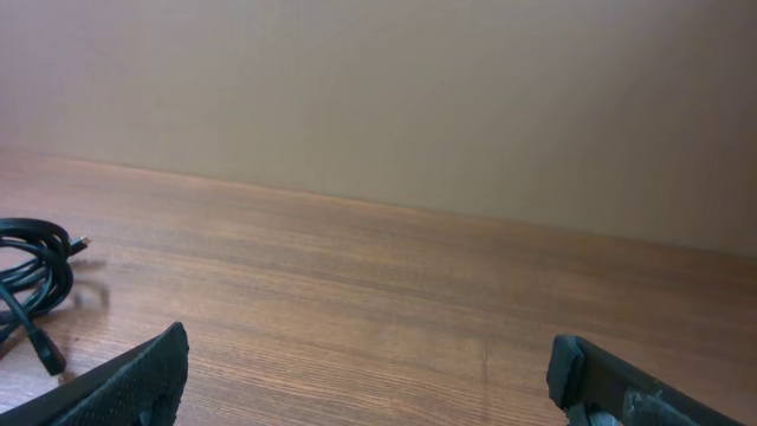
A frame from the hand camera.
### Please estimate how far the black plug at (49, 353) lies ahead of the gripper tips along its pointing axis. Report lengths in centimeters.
14.0 centimetres.

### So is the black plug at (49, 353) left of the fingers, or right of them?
Left.

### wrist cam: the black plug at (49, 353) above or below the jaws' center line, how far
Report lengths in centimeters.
14.2 centimetres down.

